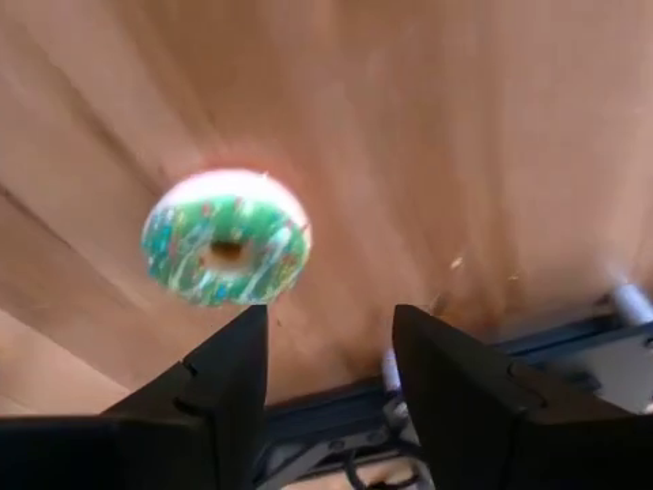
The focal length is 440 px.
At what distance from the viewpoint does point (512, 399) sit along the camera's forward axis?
63 millimetres

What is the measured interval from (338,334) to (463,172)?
9.3cm

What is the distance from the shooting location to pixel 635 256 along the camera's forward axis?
0.631ft

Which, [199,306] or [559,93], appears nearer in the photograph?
[559,93]

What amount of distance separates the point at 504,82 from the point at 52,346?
0.621ft

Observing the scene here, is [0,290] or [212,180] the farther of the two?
[0,290]

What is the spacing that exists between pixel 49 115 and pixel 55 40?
0.020 meters

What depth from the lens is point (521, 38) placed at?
0.114 metres

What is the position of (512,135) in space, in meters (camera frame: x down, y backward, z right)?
(-0.033, -0.135, 0.055)

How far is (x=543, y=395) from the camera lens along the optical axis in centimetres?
6.4

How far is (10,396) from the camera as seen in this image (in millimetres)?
196

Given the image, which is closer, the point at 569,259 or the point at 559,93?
the point at 559,93

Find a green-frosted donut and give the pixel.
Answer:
(226, 255)

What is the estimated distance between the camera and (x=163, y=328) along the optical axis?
0.177 m

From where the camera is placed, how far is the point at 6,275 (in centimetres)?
14.1

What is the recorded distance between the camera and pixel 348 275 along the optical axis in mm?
171

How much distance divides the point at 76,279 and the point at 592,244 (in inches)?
7.72

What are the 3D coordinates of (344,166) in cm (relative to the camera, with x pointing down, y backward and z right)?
(-2.3, -13.3, 0.5)
